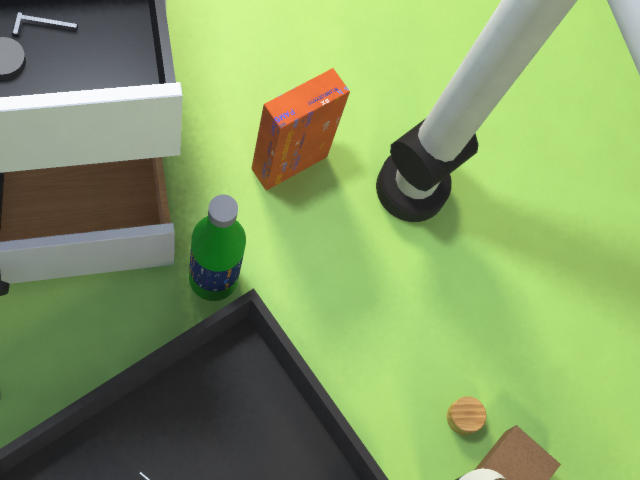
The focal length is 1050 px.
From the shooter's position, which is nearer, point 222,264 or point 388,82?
point 222,264

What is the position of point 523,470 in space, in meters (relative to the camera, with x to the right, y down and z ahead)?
(0.235, 0.266, 1.206)

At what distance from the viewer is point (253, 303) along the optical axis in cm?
120.0

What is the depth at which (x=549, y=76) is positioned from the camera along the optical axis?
1.446 metres

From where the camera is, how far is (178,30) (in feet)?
4.559

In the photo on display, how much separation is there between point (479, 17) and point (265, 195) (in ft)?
1.349

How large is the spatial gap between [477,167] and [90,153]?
638mm

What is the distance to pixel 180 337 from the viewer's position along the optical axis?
1172 mm

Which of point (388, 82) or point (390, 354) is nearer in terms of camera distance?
point (390, 354)

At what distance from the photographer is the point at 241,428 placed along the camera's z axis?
1218 mm

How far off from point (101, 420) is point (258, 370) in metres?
0.190

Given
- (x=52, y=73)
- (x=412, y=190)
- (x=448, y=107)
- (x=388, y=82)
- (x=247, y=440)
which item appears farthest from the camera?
(x=388, y=82)

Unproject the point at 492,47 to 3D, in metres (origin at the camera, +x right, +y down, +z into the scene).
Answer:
(0.160, -0.179, 0.972)

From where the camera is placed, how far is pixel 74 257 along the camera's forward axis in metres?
1.186

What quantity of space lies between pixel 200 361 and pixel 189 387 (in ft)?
0.110

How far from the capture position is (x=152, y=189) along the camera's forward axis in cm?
129.8

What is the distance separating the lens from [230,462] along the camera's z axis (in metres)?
1.203
